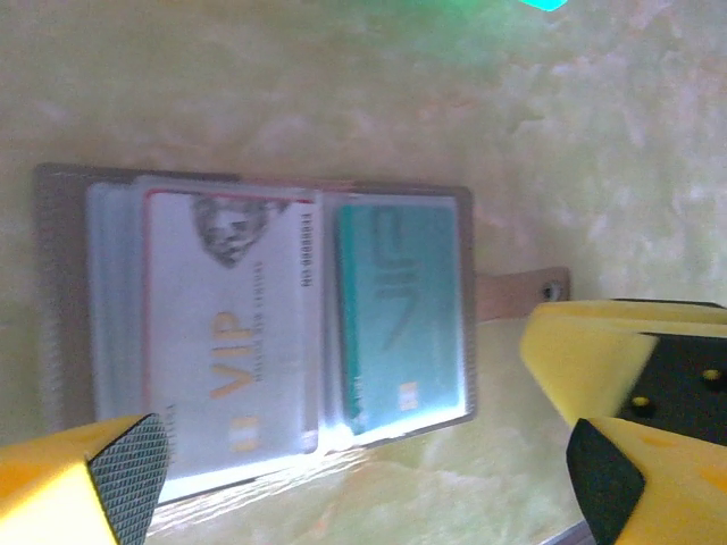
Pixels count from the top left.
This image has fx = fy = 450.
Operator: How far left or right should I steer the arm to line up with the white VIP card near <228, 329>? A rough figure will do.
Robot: 0.04 metres left.
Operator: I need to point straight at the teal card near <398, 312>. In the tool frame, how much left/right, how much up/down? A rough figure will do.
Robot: 0.01 metres right; 0.03 metres down.
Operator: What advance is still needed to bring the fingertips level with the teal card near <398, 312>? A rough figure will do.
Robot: 0.08 metres.
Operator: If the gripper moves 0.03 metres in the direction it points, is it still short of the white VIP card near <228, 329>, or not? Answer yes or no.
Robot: Yes.
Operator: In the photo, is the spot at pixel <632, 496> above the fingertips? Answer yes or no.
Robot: No.
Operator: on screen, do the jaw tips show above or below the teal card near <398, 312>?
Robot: Below.
